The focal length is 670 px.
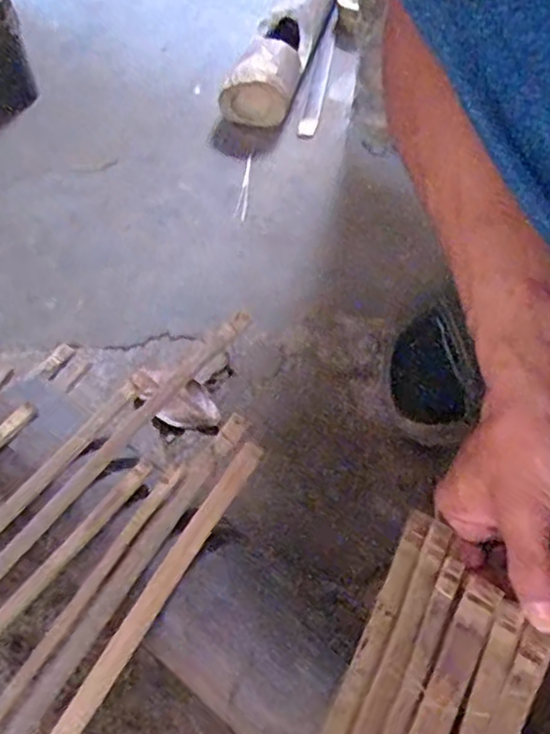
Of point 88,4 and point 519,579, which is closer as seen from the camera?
point 519,579

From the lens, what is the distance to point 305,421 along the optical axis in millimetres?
488

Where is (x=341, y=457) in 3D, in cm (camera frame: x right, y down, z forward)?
(4.6, 6.2, 46.5)

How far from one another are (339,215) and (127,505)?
0.35m

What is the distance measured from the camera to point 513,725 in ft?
0.96

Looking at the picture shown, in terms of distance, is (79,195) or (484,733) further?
(79,195)

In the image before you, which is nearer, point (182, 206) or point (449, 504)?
point (449, 504)

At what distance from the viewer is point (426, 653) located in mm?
314

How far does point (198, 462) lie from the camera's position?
37.5 cm

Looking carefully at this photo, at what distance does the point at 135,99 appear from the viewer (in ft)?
2.44

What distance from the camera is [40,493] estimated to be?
1.255 feet

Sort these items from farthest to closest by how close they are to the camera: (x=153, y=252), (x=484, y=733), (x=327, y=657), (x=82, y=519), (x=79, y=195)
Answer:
(x=79, y=195), (x=153, y=252), (x=82, y=519), (x=327, y=657), (x=484, y=733)

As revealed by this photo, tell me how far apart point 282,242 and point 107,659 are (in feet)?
1.24

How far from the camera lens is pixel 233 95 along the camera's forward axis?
670mm

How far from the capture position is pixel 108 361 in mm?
518

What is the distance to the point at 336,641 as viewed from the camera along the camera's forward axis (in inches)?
13.17

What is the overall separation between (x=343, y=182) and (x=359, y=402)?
24.6 cm

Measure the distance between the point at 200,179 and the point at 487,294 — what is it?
0.38m

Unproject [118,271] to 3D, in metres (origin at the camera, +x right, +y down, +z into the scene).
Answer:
(-0.137, -0.083, 0.582)

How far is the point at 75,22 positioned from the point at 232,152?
31.2cm

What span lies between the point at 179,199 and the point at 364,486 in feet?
1.11

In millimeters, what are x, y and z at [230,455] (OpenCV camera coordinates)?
(-25, 49, 376)

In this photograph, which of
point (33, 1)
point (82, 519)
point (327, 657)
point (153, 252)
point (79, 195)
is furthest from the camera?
point (33, 1)
